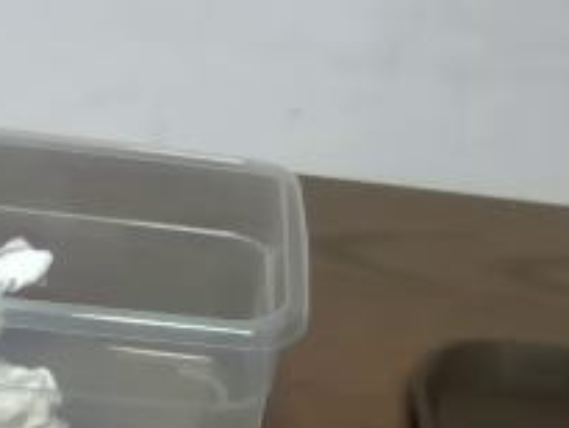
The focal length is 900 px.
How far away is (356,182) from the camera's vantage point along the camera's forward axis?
0.630 meters

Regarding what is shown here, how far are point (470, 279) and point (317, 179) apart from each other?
0.483ft

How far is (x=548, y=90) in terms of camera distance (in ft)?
1.992

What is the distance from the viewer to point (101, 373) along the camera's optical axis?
0.890 feet

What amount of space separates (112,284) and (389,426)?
0.447ft

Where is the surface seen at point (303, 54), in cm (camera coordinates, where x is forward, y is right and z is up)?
(59.7, 1.2, 10.1)

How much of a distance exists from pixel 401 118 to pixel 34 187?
30.4 cm

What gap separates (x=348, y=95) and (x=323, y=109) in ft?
0.061

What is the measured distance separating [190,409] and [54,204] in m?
0.135

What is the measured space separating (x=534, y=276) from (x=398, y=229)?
0.289 ft

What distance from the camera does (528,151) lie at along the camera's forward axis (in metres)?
0.623

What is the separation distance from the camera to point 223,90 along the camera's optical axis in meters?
0.605

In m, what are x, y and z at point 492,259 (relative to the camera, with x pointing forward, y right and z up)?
(0.550, 0.125, -0.029)

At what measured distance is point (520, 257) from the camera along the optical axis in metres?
0.559

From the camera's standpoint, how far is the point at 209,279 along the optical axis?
0.389 meters

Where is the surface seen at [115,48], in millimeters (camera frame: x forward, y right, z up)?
(594, -109, 105)

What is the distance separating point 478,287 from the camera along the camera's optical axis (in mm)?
515

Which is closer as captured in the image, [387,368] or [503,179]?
[387,368]

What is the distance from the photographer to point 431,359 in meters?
0.423

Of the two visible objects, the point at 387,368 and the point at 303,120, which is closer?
the point at 387,368
